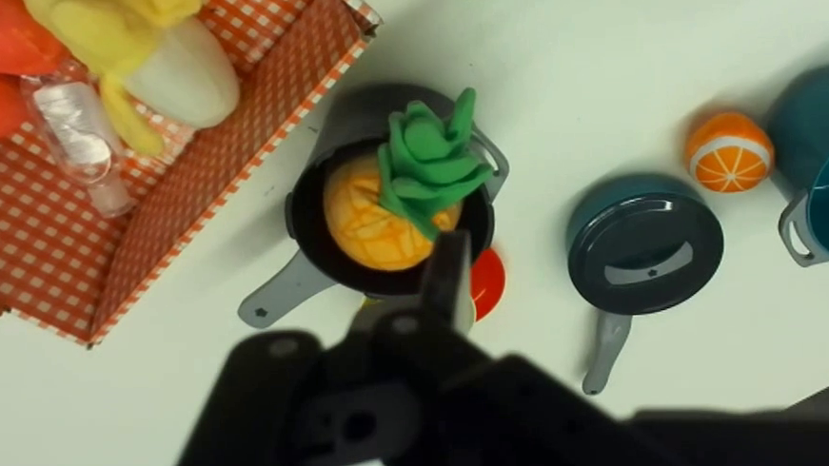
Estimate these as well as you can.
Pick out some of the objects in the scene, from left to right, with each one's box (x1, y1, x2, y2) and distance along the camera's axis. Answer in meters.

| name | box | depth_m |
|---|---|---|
| clear plastic bottle | [22, 64, 134, 218] | 0.411 |
| toy pineapple | [324, 89, 492, 271] | 0.377 |
| small pan with lid | [566, 174, 724, 395] | 0.495 |
| orange fruit toy | [684, 112, 775, 193] | 0.458 |

